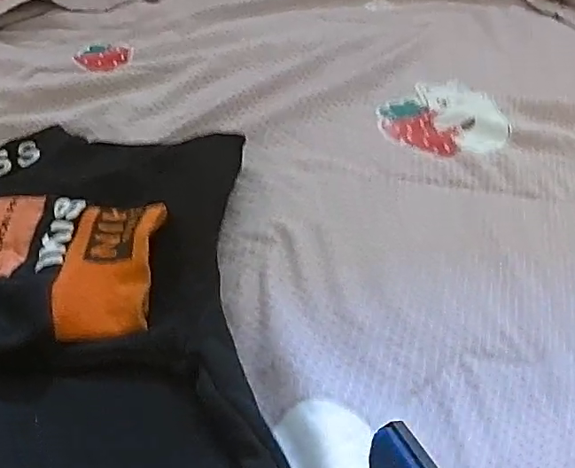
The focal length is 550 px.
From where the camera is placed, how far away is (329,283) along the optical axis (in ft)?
0.927

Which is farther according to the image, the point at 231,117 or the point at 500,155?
the point at 231,117

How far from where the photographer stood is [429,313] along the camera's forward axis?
0.265 m

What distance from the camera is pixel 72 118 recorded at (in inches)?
15.78

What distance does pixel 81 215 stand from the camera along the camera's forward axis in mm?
301

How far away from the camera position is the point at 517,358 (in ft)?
0.802

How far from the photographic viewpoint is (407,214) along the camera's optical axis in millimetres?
316

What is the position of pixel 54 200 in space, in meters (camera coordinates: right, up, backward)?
(-0.142, 0.022, -0.311)

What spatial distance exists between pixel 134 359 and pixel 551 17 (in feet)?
1.836

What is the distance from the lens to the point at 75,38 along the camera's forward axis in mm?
497

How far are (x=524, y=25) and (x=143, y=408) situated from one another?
51.2 centimetres

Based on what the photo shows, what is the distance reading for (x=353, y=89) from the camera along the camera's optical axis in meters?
0.408

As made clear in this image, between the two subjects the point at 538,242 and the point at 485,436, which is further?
the point at 538,242

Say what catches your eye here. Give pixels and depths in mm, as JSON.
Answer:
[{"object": "pale sheet", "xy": [571, 319], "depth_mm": 259}]

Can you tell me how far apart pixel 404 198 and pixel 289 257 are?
0.273 feet

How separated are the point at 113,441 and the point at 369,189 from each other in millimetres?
208

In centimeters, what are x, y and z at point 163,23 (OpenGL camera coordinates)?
(-11.3, 20.9, -49.7)

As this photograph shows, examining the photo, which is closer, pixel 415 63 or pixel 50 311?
pixel 50 311
